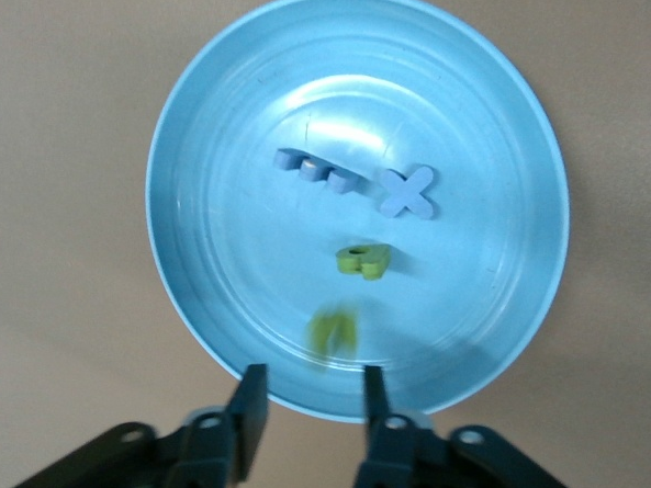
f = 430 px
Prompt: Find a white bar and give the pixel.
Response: I can't answer that: there isn't a white bar in the photo.

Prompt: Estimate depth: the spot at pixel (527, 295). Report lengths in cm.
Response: 18.2 cm

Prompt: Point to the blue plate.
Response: (221, 261)

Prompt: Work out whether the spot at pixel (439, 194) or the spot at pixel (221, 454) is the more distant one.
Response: The spot at pixel (439, 194)

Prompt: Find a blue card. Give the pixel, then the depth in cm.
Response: I can't find the blue card in this picture.

